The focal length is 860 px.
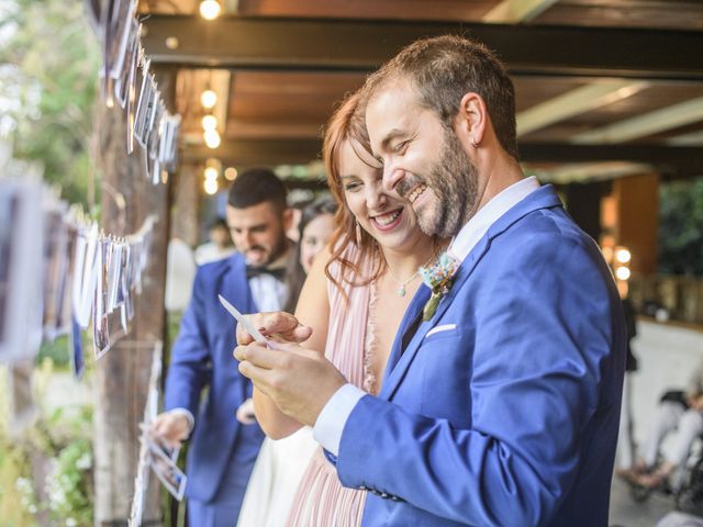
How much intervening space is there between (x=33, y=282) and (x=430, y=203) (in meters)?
0.73

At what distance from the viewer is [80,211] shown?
135 cm

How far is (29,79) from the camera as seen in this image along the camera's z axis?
7.63 feet

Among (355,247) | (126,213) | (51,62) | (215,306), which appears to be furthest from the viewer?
(51,62)

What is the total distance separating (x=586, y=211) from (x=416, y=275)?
28.4ft

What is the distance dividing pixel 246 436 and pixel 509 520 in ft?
7.02

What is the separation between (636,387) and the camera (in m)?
10.1

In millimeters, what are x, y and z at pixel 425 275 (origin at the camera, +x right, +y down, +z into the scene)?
(123, 19, 1434)

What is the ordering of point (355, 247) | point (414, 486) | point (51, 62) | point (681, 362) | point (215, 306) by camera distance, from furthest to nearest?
1. point (681, 362)
2. point (51, 62)
3. point (215, 306)
4. point (355, 247)
5. point (414, 486)

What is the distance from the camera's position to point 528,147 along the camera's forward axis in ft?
31.1

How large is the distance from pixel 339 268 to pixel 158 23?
191 cm

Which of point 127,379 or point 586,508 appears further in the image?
point 127,379

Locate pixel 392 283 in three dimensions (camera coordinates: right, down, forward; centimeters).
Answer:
(10, 5, 212)

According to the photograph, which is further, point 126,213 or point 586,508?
point 126,213

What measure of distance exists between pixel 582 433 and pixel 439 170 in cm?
48

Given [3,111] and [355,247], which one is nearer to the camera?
[3,111]

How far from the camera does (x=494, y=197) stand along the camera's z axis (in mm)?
1493

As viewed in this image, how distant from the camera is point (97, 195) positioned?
2496mm

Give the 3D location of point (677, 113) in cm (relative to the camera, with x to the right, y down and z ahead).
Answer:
(329, -152, 871)

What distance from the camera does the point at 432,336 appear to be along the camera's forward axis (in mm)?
1417

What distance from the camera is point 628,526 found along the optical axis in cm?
588

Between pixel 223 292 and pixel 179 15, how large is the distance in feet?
4.00

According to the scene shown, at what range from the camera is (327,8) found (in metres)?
4.41
